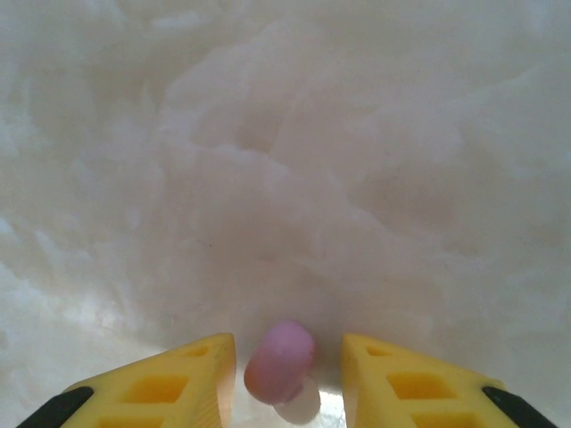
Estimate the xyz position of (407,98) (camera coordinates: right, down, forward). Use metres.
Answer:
(0.030, -0.029, 0.085)

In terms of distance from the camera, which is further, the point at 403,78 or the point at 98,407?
the point at 403,78

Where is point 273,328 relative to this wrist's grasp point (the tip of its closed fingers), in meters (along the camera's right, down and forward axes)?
(-0.004, -0.005, 0.003)

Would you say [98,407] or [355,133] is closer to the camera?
[98,407]

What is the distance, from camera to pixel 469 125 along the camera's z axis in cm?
8.3

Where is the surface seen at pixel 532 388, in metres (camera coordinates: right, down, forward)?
(0.062, 0.043, 0.087)

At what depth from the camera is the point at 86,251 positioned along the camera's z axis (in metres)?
0.108

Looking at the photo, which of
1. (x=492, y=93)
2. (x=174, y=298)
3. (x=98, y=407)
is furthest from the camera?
(x=174, y=298)

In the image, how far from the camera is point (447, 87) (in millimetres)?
83

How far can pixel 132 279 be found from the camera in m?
0.105

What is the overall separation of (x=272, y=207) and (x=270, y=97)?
2.9cm

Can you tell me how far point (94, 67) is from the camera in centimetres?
10.1

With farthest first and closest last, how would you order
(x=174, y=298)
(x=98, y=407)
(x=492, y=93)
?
(x=174, y=298) > (x=492, y=93) > (x=98, y=407)

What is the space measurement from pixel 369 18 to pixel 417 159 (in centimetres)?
3.6

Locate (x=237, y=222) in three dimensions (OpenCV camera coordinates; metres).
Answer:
(-0.013, 0.001, 0.097)

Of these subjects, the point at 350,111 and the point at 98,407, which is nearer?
the point at 98,407

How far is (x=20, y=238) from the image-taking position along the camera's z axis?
0.367ft

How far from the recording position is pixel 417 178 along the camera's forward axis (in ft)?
0.285

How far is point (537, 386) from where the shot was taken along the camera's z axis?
3.40 inches

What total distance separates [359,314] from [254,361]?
3.0cm

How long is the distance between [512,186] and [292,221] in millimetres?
54

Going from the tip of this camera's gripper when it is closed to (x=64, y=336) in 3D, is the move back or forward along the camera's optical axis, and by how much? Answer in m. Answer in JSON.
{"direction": "forward", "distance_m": 0.019}

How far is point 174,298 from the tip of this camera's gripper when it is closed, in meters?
0.037

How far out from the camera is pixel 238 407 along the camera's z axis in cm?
10.3

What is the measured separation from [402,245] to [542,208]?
3.3cm

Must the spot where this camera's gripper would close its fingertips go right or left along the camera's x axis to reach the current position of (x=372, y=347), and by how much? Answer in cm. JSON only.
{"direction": "right", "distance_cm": 1.9}
